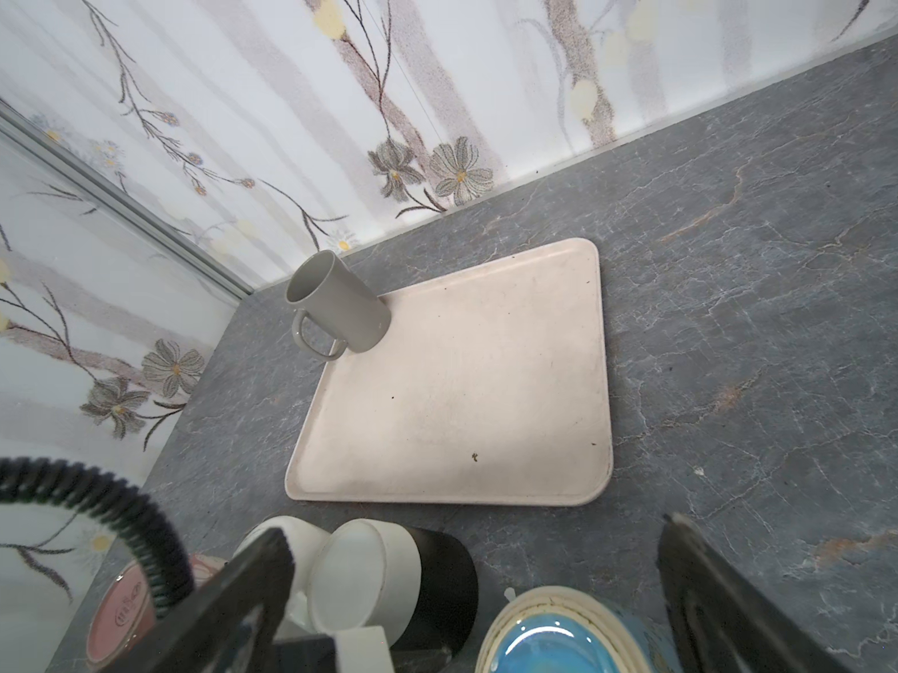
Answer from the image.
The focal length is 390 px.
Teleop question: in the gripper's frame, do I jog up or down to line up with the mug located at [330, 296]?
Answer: Down.
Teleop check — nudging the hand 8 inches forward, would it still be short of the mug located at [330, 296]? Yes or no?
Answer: Yes.
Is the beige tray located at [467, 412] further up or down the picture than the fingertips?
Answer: Up.
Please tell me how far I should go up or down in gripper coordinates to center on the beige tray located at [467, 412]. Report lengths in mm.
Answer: Down 162 millimeters.
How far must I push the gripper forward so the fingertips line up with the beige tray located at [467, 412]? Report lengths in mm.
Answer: Around 257 millimeters.
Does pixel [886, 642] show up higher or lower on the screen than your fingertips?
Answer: Lower.
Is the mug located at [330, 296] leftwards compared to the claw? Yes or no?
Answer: Yes.
